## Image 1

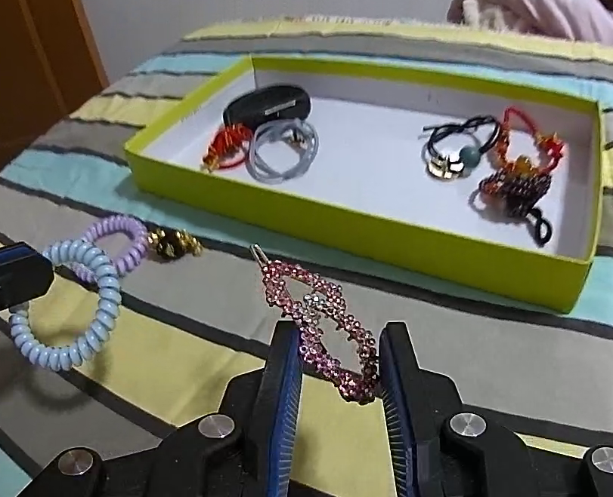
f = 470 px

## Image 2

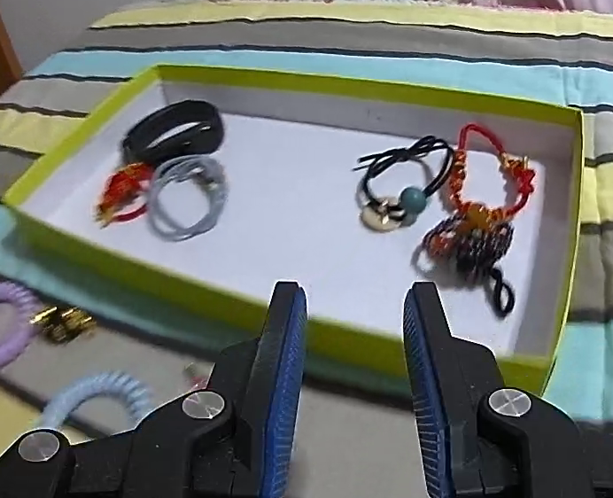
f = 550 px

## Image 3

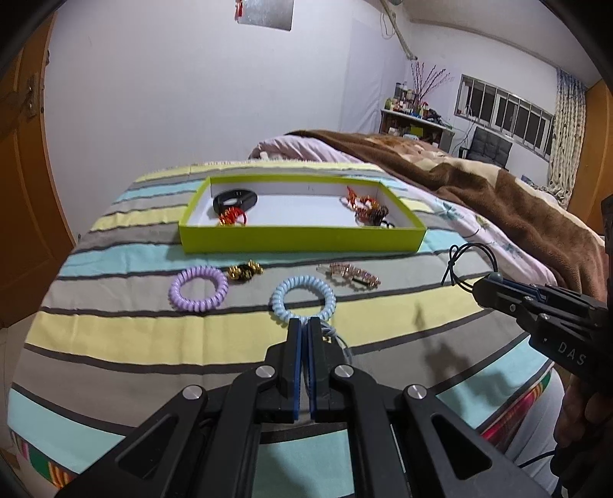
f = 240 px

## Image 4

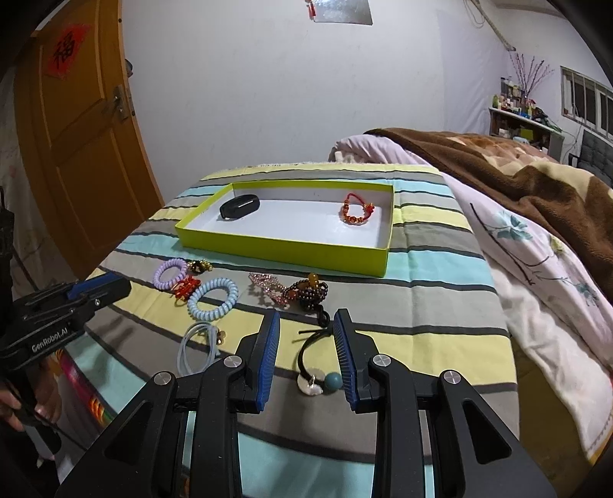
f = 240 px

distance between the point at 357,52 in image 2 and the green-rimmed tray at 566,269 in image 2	25 cm.
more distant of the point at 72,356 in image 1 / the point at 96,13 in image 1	The point at 96,13 in image 1.
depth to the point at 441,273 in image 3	24 cm.
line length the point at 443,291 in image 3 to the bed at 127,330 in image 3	30 cm.
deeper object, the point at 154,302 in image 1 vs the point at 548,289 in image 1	The point at 154,302 in image 1.
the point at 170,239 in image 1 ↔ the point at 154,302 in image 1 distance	4 cm.
